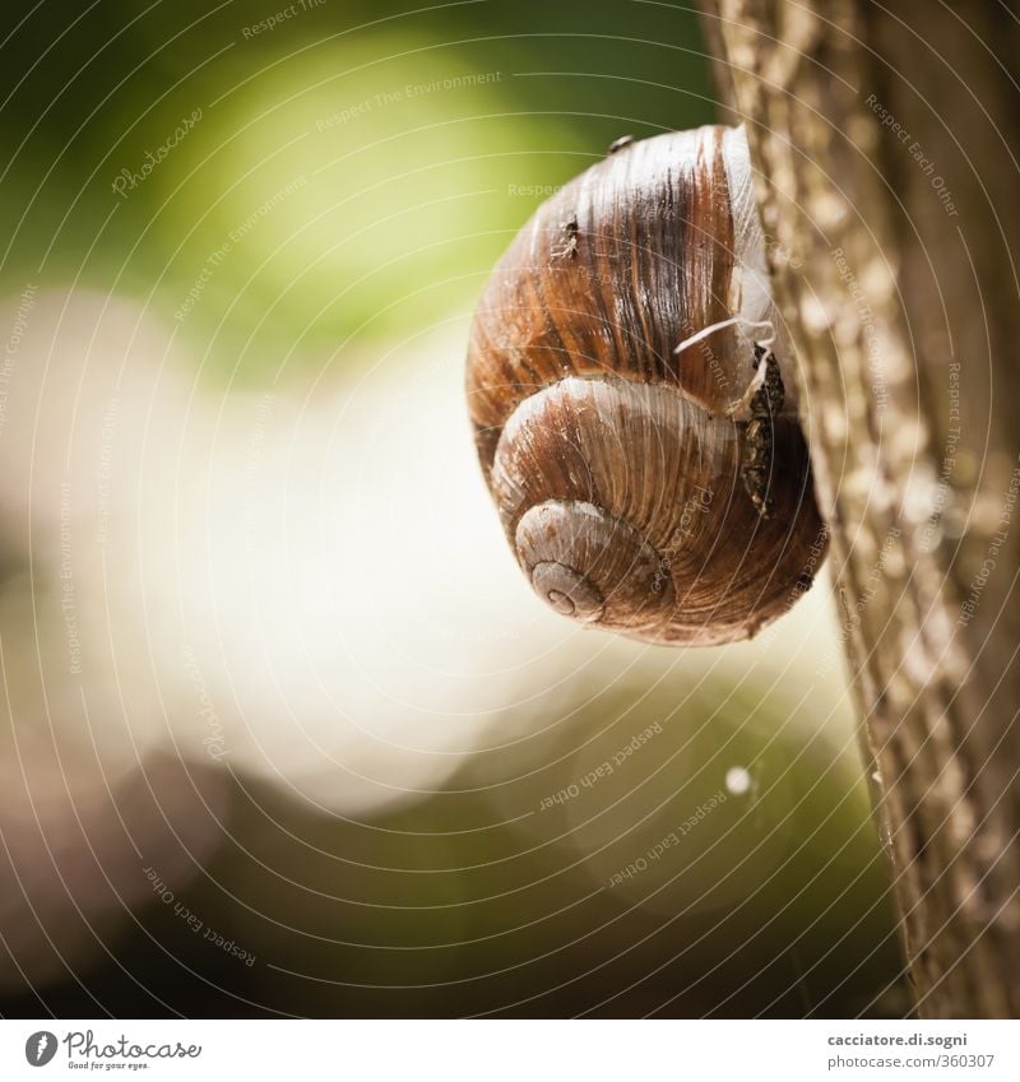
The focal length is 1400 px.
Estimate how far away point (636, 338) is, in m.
0.103
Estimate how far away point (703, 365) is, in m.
0.102
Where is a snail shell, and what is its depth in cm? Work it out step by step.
Pixel: (647, 414)
Edge pixels: (624, 147), (670, 640)
Size in the image = √((670 - 624)² + (640 - 147)²) = 495 px
True size ≈ 3.7 cm
Distance = focal length × true size / size in the image = 1400 × 3.7 / 495 = 10.5 cm
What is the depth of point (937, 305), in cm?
8.7
